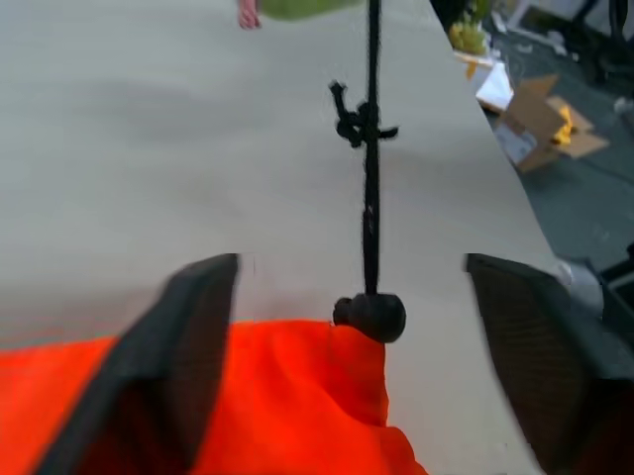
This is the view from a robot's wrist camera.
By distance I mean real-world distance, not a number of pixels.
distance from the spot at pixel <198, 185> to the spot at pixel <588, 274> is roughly 0.356 metres
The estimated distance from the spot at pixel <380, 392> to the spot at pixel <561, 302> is 0.047 metres.
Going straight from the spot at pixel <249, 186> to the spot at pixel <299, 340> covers 0.096 metres.
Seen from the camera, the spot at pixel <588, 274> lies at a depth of 0.355 metres.
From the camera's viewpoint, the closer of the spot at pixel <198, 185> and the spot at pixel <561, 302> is the spot at pixel <561, 302>.
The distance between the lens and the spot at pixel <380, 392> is 0.097 metres.
